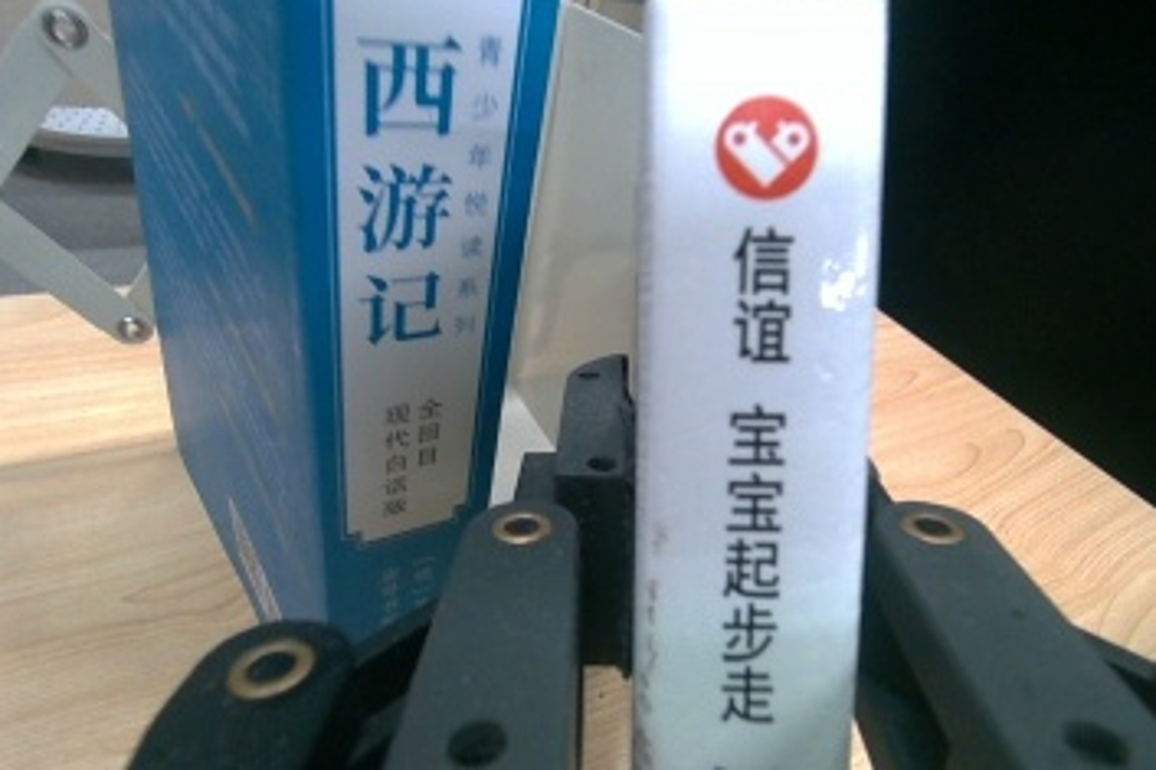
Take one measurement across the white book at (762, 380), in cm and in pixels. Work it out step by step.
Physical span ≈ 2.0 cm
Edges: (640, 377), (869, 383)
Apparent span = √((869 - 640)² + (383 - 377)²) = 229 px
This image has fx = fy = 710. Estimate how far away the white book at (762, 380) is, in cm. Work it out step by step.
Depth = focal length × physical span / apparent span = 710 × 2.0 / 229 = 6.2 cm
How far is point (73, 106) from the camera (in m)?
1.216
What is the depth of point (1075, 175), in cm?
69.8
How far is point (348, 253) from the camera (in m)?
0.082
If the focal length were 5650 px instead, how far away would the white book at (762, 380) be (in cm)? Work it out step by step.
Depth = focal length × physical span / apparent span = 5650 × 2.0 / 229 = 49.3 cm
